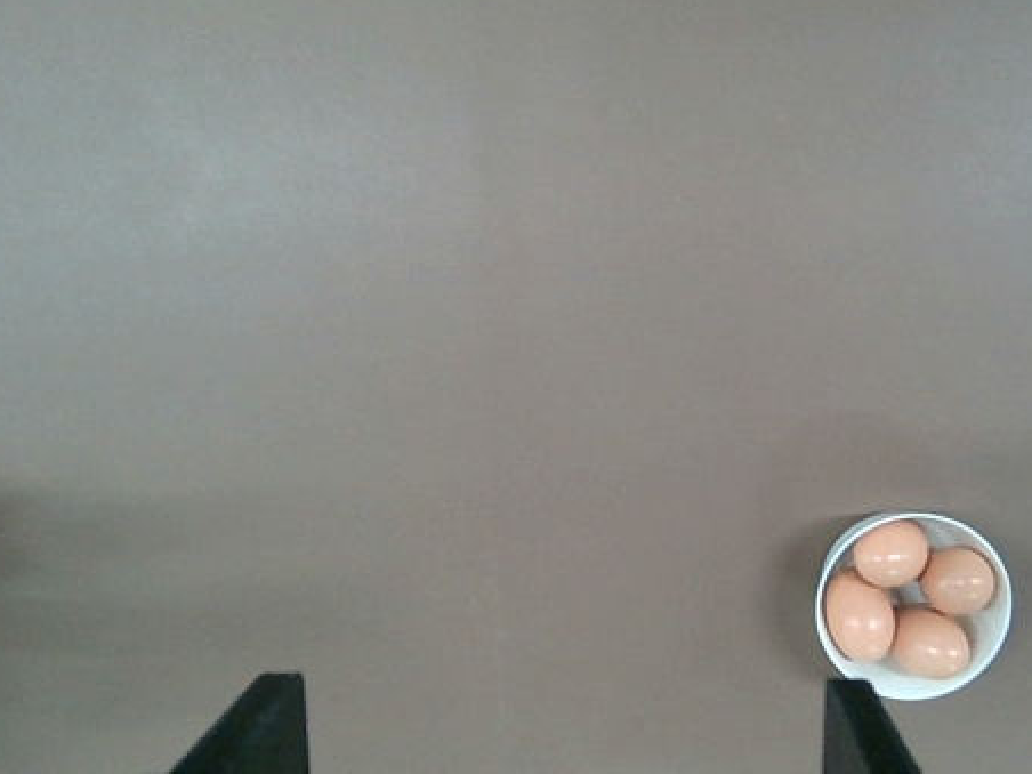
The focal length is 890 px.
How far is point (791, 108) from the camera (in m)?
0.54
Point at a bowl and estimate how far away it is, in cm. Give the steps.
Position in the image: (987, 629)
Endpoints: (914, 512), (914, 699)
Span in the image = 699 − 512 = 187 px
Actual span ≈ 11.4 cm
Depth = focal length × actual span ÷ span in the image = 890 × 11.4 ÷ 187 = 54.3 cm
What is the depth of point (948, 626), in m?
0.53
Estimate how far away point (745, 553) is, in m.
0.58
